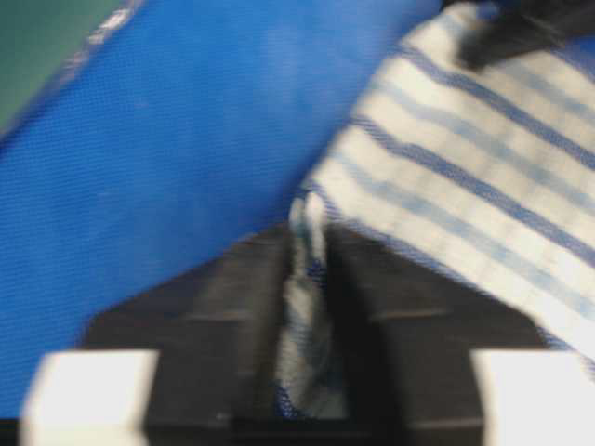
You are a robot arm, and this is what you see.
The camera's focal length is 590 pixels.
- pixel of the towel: (466, 177)
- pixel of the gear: not in view
